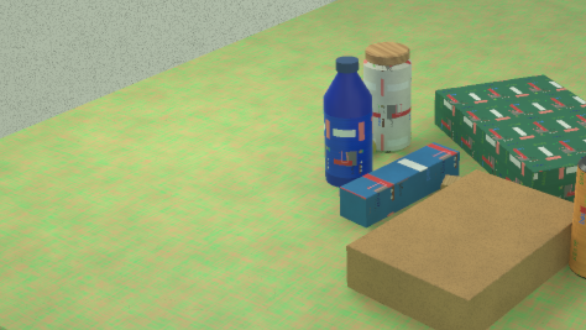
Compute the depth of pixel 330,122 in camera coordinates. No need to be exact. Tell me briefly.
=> Maybe 121 cm.
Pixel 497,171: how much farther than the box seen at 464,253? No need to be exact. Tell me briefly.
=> 25 cm, approximately.
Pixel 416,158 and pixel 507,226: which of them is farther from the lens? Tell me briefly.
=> Pixel 416,158, I'd say.
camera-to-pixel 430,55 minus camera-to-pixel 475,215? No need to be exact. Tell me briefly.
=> Just about 66 cm.
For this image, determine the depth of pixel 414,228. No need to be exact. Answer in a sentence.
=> That's 103 cm.
